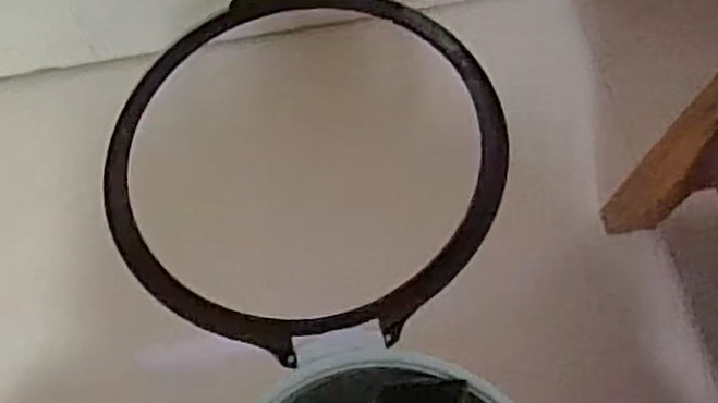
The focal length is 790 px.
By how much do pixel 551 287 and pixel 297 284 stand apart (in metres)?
0.302

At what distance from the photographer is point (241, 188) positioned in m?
0.976

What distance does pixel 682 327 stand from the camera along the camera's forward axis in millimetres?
838

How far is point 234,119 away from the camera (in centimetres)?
96.1

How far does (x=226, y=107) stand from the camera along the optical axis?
0.958 m

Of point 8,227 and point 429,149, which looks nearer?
point 8,227

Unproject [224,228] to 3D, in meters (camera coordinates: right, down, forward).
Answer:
(-0.166, 0.033, 0.976)

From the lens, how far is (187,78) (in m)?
0.943

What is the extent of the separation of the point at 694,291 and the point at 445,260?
44.1 cm

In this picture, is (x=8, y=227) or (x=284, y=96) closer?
(x=8, y=227)

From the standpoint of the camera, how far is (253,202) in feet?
3.209

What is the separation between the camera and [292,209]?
0.977 meters

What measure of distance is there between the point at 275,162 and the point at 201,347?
0.246 meters

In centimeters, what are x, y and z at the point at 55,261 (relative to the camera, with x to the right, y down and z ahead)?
(-32.4, 6.4, 82.9)

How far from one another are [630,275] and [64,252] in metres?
0.601

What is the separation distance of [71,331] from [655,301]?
2.017 ft

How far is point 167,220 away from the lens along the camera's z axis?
0.962 metres

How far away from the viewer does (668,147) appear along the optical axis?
724 mm

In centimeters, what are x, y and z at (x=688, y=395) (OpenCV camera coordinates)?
(33.3, 19.7, 82.6)

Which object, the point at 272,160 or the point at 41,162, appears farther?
the point at 272,160

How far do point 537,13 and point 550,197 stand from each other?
0.215 metres
